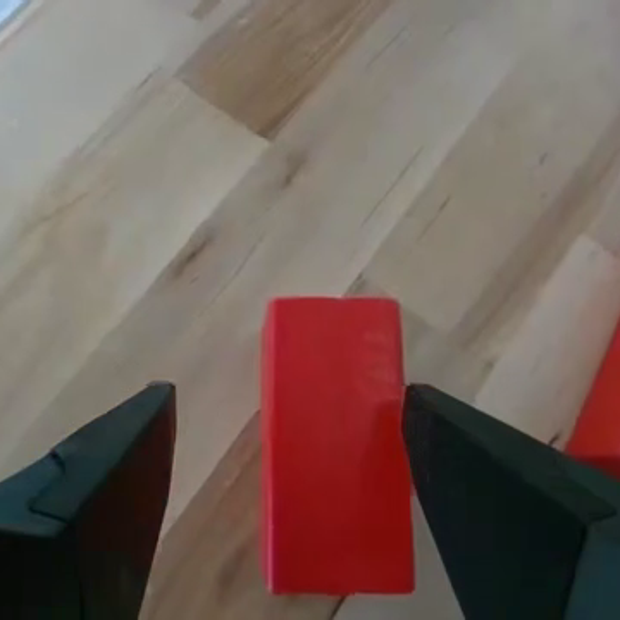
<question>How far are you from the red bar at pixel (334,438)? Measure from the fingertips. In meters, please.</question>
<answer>0.011m</answer>
